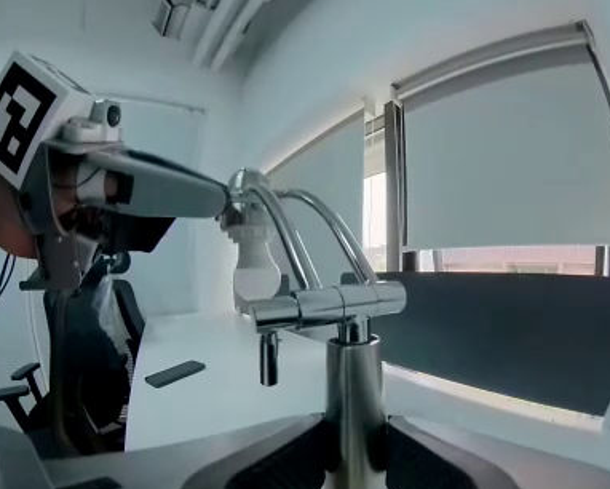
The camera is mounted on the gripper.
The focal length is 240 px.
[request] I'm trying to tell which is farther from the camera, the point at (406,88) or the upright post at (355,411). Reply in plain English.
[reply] Depth comparison of the point at (406,88) and the upright post at (355,411): the farther is the point at (406,88).
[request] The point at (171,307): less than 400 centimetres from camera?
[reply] yep
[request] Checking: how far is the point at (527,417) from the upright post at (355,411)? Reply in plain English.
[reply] Going straight from the point at (527,417) to the upright post at (355,411) covers 45.0 centimetres.
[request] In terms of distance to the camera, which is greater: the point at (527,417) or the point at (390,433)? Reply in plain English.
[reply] Between the point at (527,417) and the point at (390,433), the one lying at greater depth is the point at (527,417).
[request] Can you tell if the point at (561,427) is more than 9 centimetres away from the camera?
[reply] yep
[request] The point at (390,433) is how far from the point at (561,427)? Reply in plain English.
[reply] The point at (561,427) and the point at (390,433) are 43.9 centimetres apart.
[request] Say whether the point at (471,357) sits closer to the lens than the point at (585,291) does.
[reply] nope
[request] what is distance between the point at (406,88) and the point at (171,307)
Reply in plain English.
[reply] Measured in 3D, the distance from the point at (406,88) to the point at (171,307) is 189.2 centimetres.
